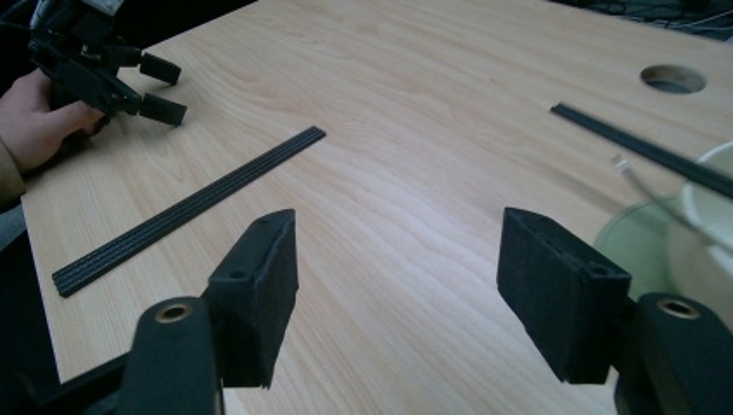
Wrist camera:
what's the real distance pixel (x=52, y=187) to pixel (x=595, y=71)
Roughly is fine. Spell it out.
fifty-three centimetres
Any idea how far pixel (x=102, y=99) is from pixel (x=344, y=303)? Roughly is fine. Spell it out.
thirty centimetres
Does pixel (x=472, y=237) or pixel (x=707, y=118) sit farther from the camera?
pixel (x=707, y=118)
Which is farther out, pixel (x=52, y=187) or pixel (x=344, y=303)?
pixel (x=52, y=187)
